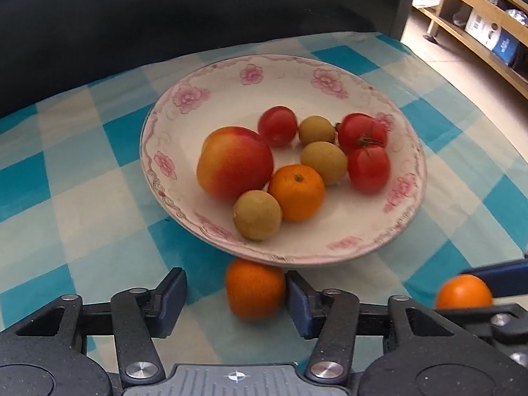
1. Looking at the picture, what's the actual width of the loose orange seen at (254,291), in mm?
About 29 mm across.
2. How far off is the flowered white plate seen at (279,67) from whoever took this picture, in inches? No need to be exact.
9 in or so.
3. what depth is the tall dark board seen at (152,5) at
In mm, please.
It's about 234 mm away.
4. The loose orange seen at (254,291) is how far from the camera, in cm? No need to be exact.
Looks like 14 cm.
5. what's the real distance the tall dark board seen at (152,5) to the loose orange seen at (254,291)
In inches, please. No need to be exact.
I get 10 in.
